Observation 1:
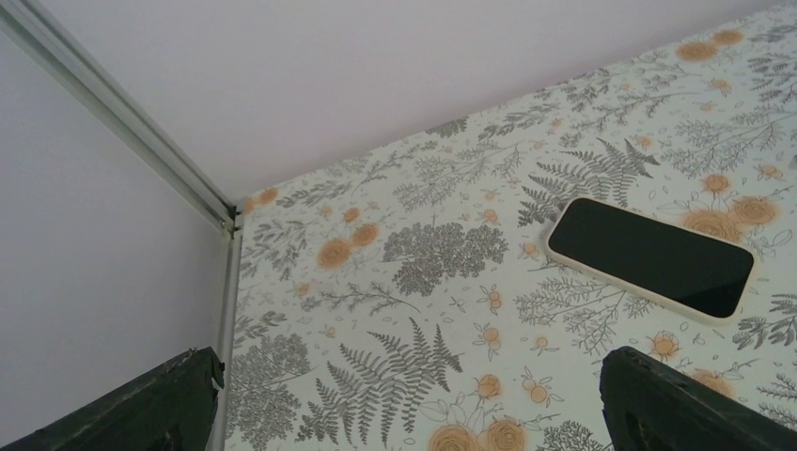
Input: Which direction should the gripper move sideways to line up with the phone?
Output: right
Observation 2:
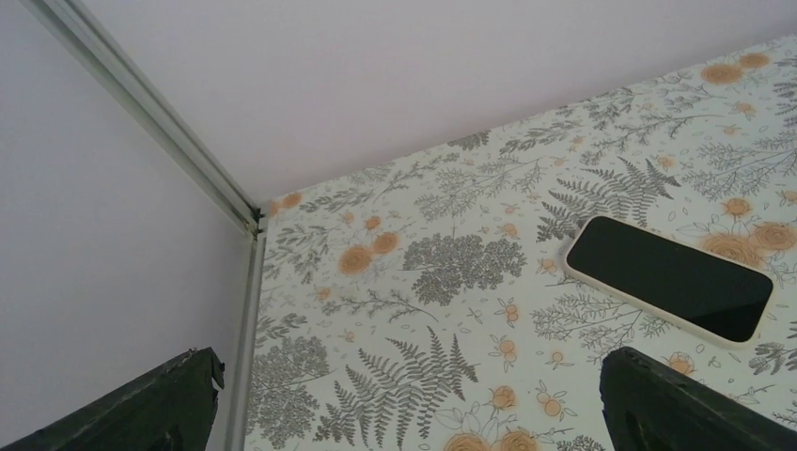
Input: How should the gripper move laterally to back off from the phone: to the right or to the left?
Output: left
